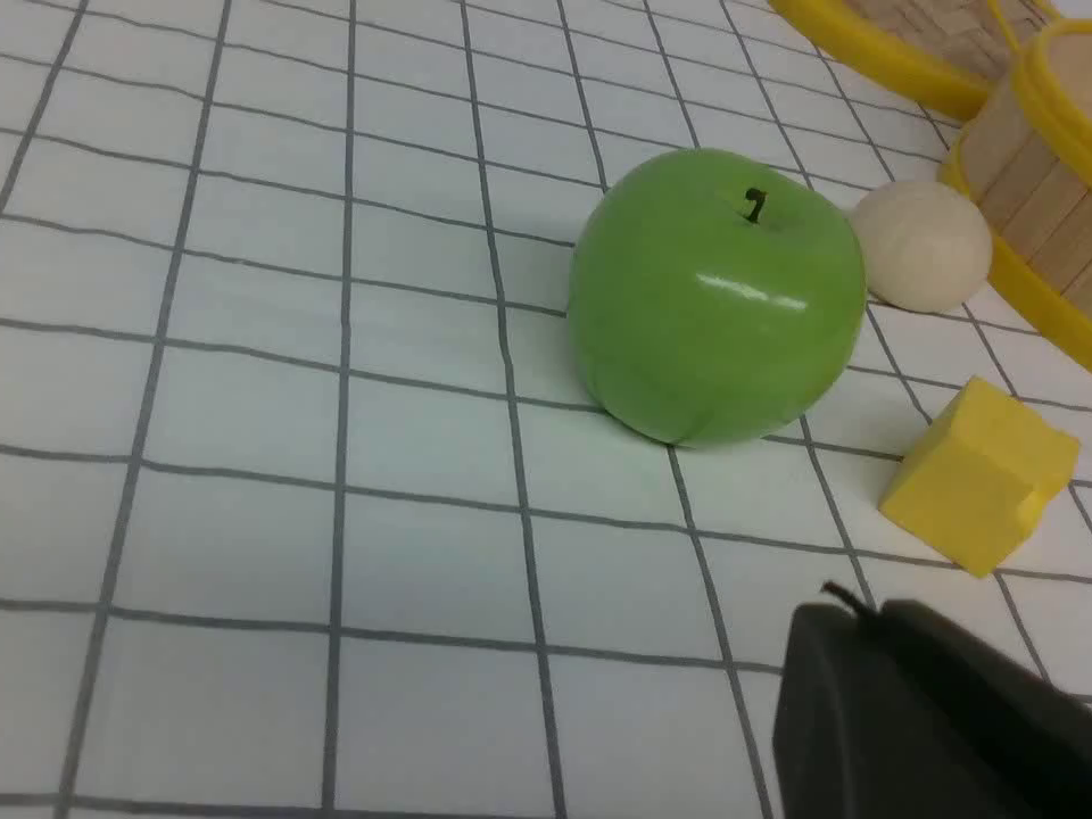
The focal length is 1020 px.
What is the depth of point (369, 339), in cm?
28.4
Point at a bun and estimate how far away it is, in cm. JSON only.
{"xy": [921, 243], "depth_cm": 36.8}
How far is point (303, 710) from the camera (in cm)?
20.5
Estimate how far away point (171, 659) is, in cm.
20.4
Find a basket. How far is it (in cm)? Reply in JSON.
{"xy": [1074, 193], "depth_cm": 38.1}
